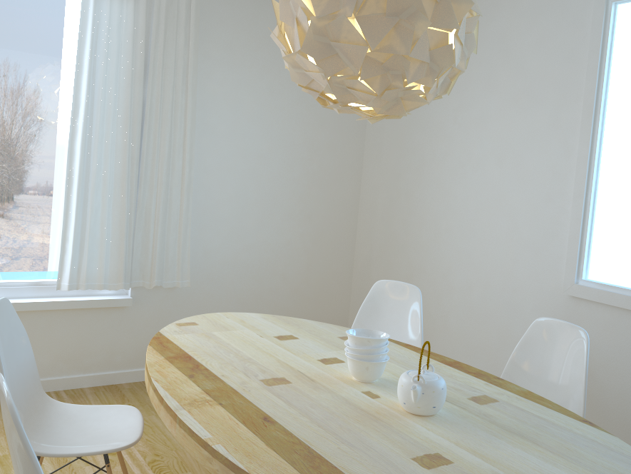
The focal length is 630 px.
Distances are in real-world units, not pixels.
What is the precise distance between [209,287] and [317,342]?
1805 millimetres

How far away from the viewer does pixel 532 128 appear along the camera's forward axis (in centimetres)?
348

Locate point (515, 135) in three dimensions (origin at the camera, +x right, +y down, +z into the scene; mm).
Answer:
(1151, -581, 3586)

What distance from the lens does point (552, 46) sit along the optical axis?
11.1 ft

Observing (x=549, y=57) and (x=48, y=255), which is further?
(x=48, y=255)

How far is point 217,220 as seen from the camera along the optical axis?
13.8 ft

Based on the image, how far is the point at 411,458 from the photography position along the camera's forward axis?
1591 millimetres

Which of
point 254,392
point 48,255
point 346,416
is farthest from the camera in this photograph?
point 48,255

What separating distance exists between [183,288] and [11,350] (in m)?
1.97

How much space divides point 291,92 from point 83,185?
1.54 meters

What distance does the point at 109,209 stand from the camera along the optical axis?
3.72m

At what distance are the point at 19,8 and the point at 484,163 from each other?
9.21 ft

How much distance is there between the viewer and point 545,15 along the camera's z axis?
3.41 meters

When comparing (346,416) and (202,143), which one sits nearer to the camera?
(346,416)

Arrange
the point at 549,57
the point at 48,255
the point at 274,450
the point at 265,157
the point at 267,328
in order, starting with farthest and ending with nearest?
the point at 265,157 → the point at 48,255 → the point at 549,57 → the point at 267,328 → the point at 274,450

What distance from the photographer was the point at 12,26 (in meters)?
3.49

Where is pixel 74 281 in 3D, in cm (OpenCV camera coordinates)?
(-138, 25, 368)

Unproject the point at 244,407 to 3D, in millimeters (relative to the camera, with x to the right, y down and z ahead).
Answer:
(-201, 486, 1831)

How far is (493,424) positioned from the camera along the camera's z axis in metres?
1.86

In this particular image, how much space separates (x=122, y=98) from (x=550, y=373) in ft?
8.95

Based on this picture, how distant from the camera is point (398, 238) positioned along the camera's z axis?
4.43 metres

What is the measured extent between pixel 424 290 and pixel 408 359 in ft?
5.89

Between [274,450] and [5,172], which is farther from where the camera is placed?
[5,172]
